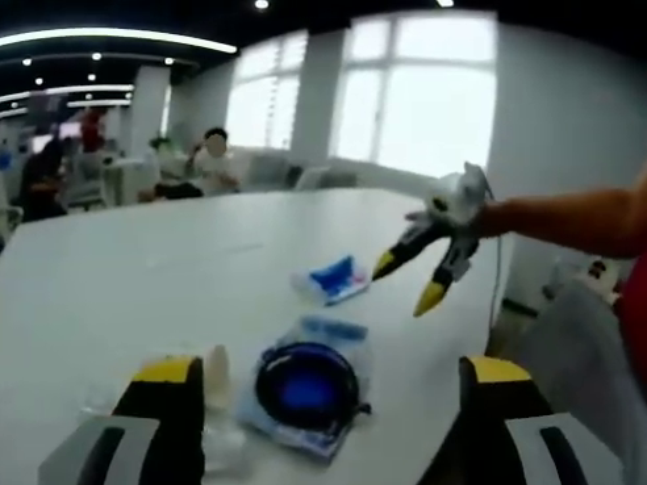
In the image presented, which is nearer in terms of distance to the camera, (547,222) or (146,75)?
(547,222)

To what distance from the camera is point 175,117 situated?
5069mm

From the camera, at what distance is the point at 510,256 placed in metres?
0.912

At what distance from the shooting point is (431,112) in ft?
7.456

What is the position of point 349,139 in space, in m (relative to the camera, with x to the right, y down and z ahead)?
(0.276, -1.118, 2.897)

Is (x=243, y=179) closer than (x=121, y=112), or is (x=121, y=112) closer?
(x=243, y=179)

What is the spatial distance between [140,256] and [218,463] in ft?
1.669

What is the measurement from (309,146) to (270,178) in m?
0.759

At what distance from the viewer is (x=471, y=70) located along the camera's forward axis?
1.928 metres

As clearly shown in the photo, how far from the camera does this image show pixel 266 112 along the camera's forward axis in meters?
3.633

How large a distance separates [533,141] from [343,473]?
8.344 ft

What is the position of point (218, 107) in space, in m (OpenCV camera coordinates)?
(-1.870, -2.405, 4.313)

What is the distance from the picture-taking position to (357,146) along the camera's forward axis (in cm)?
284.9

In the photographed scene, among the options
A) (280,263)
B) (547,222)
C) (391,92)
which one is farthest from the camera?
(391,92)

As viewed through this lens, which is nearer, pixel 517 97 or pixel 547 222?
pixel 547 222

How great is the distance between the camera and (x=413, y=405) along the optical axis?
276 mm

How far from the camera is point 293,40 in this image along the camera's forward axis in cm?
312.0

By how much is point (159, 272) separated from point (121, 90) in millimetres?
6035

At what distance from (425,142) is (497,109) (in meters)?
0.777

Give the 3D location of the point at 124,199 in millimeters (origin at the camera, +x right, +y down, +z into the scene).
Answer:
(-2168, -470, 2449)

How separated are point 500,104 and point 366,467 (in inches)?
103.49

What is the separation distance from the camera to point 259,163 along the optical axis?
8.816 feet

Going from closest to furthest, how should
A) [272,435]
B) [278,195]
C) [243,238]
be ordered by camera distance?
[272,435] → [243,238] → [278,195]
